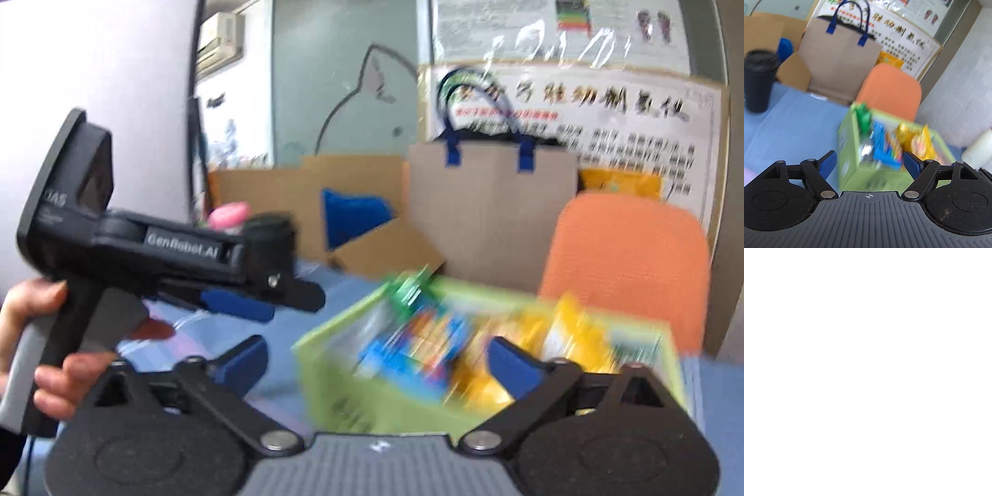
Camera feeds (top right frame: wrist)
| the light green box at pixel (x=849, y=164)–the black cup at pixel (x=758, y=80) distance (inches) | 8.8 |
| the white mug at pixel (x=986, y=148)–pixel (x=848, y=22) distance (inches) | 41.7 |
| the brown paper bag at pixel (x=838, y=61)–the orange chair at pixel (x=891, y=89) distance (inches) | 12.5 |
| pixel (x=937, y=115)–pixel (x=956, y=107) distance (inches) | 6.8 |
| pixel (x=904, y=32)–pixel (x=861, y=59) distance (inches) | 16.5 |
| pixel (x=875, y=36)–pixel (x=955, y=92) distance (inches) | 27.1 |
